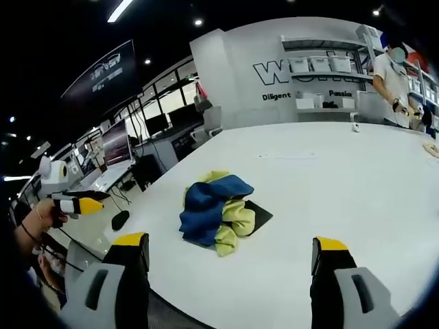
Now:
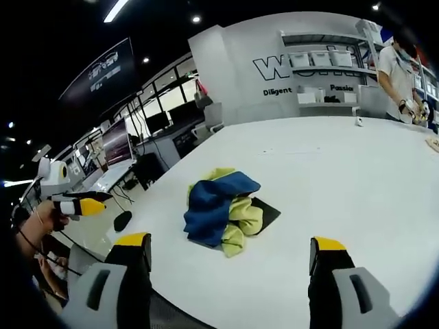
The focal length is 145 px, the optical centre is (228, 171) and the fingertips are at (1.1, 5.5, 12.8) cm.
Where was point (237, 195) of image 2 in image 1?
[231, 198]
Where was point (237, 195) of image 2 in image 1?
[231, 197]
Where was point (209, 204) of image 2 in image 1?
[204, 205]
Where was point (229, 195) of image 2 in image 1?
[223, 197]
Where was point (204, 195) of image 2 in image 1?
[198, 196]
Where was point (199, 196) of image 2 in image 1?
[194, 197]
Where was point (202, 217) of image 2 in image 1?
[196, 218]
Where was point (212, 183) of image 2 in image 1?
[207, 185]
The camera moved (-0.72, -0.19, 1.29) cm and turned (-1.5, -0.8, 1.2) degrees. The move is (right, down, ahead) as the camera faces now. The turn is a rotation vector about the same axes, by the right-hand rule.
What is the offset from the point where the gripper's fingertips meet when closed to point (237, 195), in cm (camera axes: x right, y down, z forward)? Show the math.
In image 1: (231, 198)
Lens distortion: small
Without the rotation = (231, 198) rotated by (1.5, 0.8, -1.2) degrees = (234, 194)
Parallax in x = 234 - 237 = -3 px, too small to triangulate
Depth by eye ≈ 31.8 cm
Right of the camera ≈ 2.1 cm
Down from the camera ≈ 5.4 cm
From the fingertips = (right, down, depth) - fingertips = (2.1, 5.4, 31.8) - (1.1, 5.5, 12.8) = (1.0, -0.1, 19.0) cm
Would the fingertips close on that exact spot? no
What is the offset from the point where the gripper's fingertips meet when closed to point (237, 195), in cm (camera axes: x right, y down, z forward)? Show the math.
In image 1: (231, 197)
Lens distortion: small
Without the rotation = (231, 197) rotated by (1.5, 0.8, -1.2) degrees = (234, 193)
Parallax in x = 234 - 237 = -3 px, too small to triangulate
Depth by eye ≈ 31.1 cm
Right of the camera ≈ 2.1 cm
Down from the camera ≈ 5.2 cm
From the fingertips = (right, down, depth) - fingertips = (2.1, 5.2, 31.1) - (1.1, 5.5, 12.8) = (1.0, -0.3, 18.3) cm
Would the fingertips close on that exact spot? no
